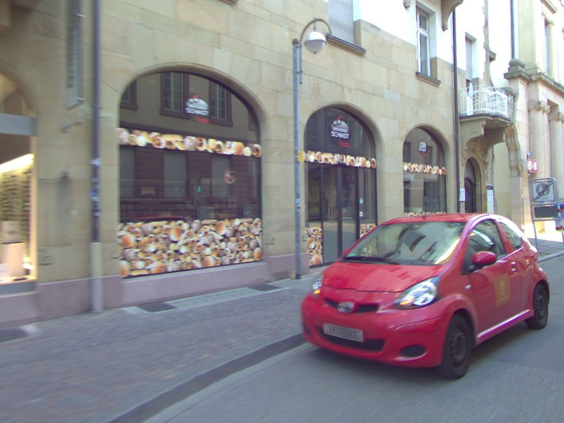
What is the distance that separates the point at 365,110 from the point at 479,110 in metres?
7.43

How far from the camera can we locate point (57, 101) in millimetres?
5535

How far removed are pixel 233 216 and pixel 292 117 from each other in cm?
239

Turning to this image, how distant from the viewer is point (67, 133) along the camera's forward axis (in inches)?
221

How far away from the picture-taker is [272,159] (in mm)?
8391

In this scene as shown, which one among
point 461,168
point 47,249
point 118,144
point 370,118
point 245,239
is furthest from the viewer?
point 461,168

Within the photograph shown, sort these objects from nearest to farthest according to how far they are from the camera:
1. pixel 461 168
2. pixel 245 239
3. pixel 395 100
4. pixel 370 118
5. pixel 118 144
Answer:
pixel 118 144, pixel 245 239, pixel 370 118, pixel 395 100, pixel 461 168

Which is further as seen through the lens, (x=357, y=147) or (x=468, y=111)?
(x=468, y=111)

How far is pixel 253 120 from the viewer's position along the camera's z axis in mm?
8677

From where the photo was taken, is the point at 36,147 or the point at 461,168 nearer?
the point at 36,147

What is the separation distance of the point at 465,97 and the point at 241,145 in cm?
982

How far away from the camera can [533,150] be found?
20422 millimetres

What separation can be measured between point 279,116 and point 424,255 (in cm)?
416

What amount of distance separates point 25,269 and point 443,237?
6.16 m

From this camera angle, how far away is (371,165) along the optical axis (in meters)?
11.2

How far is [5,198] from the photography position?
7.90 metres

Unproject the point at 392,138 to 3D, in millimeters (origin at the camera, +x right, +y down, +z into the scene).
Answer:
(2908, -1867, 11544)

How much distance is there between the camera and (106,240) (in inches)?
238

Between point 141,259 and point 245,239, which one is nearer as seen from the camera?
point 141,259

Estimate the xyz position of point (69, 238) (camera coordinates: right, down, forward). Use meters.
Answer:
(-2.88, 0.35, 5.67)

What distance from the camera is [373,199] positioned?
11.5 m

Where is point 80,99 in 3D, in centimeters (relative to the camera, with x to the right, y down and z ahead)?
(-261, -139, 536)

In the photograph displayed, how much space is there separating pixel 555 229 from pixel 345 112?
50.3ft
